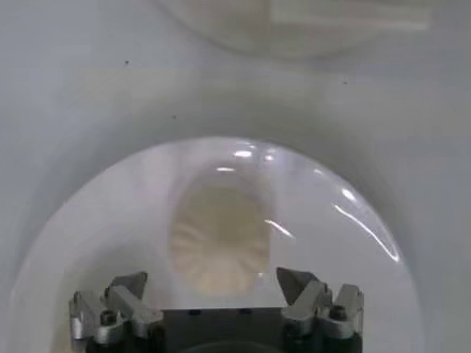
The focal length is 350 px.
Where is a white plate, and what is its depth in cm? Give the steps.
Location: (100, 240)
Edge pixels: (23, 265), (403, 264)
Apparent span = √((403 - 23)² + (265 - 264)²) = 380 px
Real span ≈ 29.0 cm
Depth = focal length × real span / apparent span = 350 × 29.0 / 380 = 26.7 cm
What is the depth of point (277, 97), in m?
0.302
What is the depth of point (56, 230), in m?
0.256
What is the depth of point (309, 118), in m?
0.303
